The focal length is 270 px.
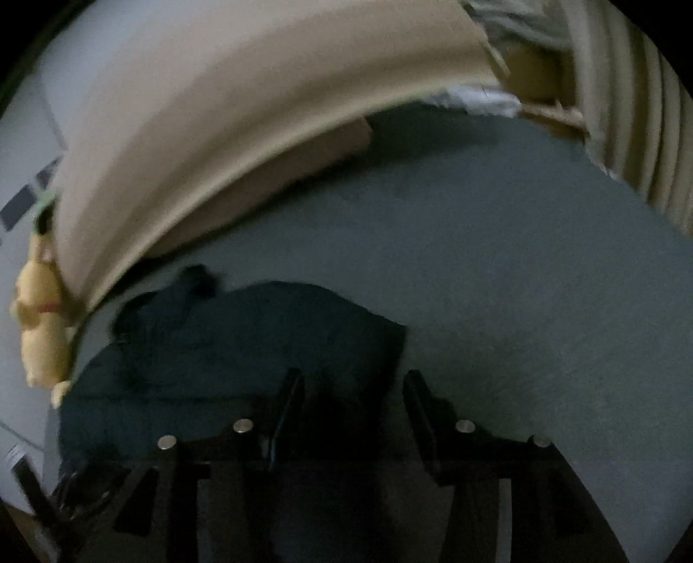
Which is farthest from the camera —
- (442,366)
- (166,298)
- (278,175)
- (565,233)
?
(278,175)

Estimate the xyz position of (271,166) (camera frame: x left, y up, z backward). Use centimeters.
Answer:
(11.1, 19.1, -32.9)

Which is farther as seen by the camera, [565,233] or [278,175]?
[278,175]

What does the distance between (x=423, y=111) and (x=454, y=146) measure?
0.307 meters

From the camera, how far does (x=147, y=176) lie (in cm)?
26.0

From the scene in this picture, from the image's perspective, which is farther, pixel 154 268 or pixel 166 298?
pixel 154 268

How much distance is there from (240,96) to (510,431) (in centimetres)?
39.6

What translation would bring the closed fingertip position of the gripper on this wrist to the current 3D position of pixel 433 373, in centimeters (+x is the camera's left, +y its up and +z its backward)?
(-5.2, -0.9, -3.3)

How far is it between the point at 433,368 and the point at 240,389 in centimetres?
13.5

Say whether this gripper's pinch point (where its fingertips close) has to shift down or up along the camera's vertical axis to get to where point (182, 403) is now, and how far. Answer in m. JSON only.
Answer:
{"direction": "down", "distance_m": 0.045}

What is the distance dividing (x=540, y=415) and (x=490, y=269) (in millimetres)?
124

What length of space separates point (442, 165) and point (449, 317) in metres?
0.264

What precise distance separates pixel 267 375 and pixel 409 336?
0.338 ft

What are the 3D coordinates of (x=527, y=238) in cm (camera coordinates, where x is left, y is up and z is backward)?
(-16.9, 6.2, -21.0)

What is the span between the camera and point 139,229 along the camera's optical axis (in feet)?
1.029

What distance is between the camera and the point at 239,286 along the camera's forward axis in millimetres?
275

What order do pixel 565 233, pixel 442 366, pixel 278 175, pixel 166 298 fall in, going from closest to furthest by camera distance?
pixel 442 366, pixel 565 233, pixel 166 298, pixel 278 175

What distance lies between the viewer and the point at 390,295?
213 millimetres

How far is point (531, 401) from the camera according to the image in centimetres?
13.0

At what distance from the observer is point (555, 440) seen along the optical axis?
0.109 m

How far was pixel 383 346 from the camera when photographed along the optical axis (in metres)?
0.174

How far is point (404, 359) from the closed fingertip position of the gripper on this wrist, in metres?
0.058

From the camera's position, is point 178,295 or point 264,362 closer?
point 264,362

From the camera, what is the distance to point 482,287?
19.2 cm

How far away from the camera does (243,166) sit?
11.33 inches

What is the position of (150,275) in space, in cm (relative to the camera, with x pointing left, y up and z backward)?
(36.2, 5.0, -38.3)

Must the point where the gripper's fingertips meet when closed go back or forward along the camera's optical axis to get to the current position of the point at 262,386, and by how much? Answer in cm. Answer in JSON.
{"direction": "forward", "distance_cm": 4.3}
